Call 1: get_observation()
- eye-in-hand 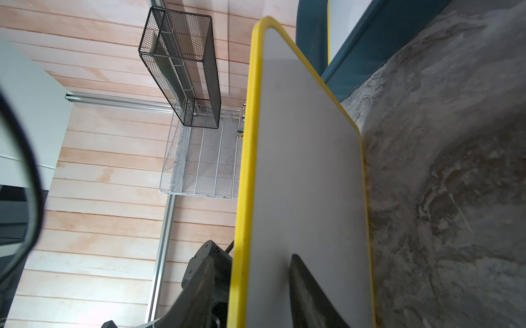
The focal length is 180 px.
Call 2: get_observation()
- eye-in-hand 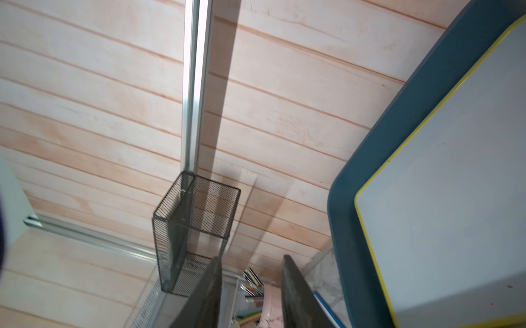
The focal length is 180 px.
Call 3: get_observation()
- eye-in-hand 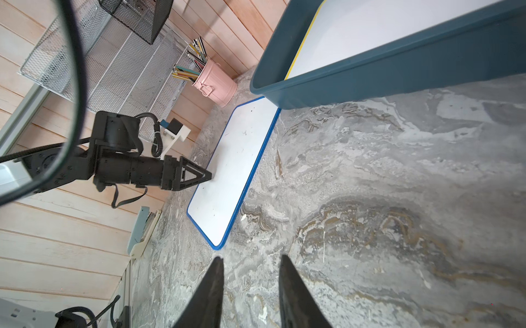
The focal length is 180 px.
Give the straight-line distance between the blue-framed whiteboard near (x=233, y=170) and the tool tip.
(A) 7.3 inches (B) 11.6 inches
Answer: B
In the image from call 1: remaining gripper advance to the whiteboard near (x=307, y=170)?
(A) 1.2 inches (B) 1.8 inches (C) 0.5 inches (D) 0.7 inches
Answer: B
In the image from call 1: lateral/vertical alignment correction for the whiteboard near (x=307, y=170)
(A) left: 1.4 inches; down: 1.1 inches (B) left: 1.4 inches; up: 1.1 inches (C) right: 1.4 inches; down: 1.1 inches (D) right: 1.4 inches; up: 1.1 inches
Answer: D
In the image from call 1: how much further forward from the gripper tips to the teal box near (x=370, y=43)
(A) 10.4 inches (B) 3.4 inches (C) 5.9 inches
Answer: C
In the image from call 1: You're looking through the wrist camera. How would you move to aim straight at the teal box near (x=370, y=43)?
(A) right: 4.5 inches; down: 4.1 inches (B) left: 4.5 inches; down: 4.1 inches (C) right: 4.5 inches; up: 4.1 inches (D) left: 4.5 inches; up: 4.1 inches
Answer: C
